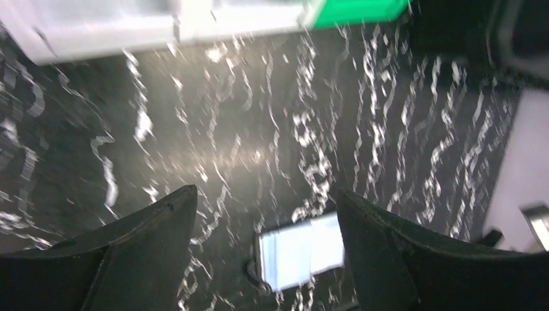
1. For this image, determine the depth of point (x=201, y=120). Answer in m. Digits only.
0.296
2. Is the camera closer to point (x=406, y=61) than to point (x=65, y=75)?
no
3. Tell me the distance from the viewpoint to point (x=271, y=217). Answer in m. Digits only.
0.374
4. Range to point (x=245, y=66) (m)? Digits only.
0.301
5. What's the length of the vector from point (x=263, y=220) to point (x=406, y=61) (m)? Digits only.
0.305
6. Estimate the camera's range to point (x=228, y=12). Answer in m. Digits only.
0.235
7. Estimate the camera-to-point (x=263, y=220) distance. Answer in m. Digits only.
0.369
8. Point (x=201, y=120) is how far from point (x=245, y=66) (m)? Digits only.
0.076
